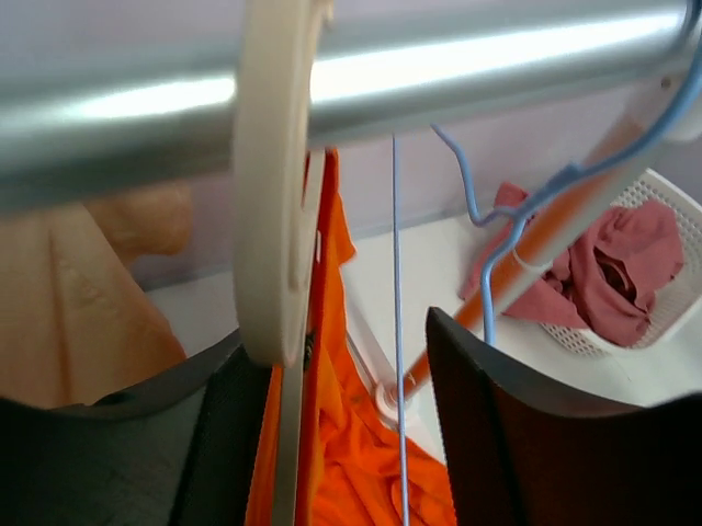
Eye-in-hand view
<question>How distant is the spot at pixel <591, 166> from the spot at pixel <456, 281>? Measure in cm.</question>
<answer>About 50.6 centimetres, straight-line.</answer>
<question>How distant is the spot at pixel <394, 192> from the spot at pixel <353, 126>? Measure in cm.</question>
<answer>About 53.7 centimetres, straight-line.</answer>
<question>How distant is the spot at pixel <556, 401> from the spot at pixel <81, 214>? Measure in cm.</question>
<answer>About 27.1 centimetres, straight-line.</answer>
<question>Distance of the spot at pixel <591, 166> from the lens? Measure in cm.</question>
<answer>Maybe 15.8 centimetres.</answer>
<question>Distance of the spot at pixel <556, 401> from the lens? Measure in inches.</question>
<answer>Estimated at 2.8 inches.</answer>
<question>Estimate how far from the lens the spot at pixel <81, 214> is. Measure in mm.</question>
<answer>The camera is 252 millimetres from the spot at pixel <81, 214>.</answer>
